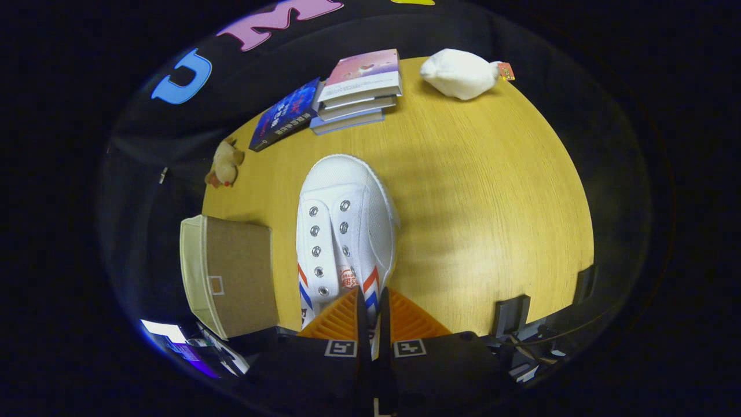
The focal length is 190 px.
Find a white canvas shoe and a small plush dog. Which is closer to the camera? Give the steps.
White canvas shoe: at (345, 228), depth ≈ 13.3 cm
Small plush dog: at (224, 164), depth ≈ 45.7 cm
Comparison: 13.3 < 45.7
Closer to the camera: white canvas shoe
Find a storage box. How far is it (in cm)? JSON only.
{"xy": [231, 275], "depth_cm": 25.7}
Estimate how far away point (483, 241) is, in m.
0.243
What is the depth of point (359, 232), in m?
0.130
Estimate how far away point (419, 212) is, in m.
0.285
